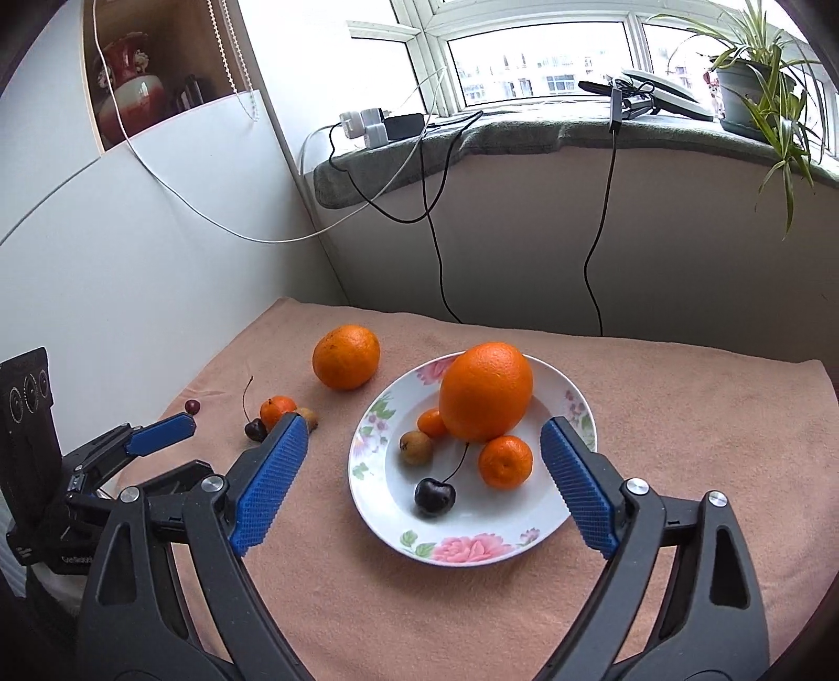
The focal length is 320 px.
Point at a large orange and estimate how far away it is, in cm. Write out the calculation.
Location: (487, 386)
Edges: (485, 343), (485, 441)
Apparent size = 441 - 343 = 98 px
Real size ≈ 6.8 cm
Depth = focal length · real size / apparent size = 320 · 6.8 / 98 = 22.2 cm
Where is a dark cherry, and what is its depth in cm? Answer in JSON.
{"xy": [435, 497], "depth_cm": 19.2}
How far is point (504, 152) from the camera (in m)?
0.339
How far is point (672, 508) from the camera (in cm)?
5.4
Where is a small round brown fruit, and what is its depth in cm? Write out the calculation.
Location: (415, 445)
Edges: (399, 448), (433, 448)
Apparent size = 433 - 399 = 34 px
Real size ≈ 2.5 cm
Depth = focal length · real size / apparent size = 320 · 2.5 / 34 = 23.5 cm
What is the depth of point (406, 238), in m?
0.492
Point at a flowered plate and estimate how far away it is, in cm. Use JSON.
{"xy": [491, 526], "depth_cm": 17.5}
